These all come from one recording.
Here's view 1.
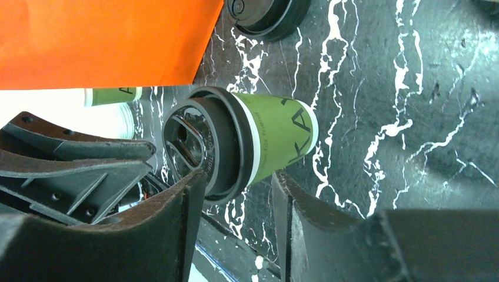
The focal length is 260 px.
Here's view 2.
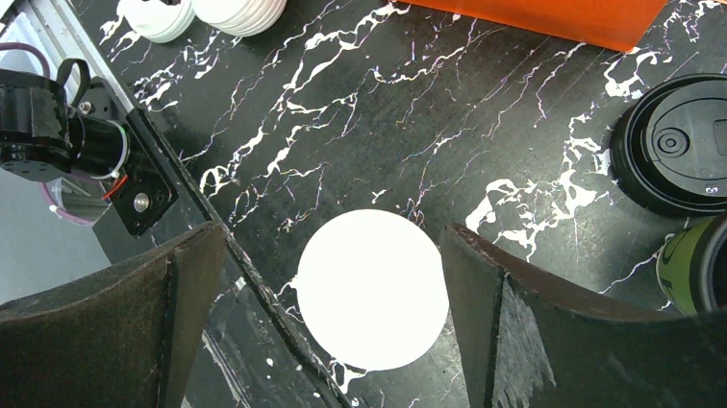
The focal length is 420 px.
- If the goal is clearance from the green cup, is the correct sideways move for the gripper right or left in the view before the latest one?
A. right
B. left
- A. right
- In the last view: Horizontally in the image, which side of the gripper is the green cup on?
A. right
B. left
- A. right
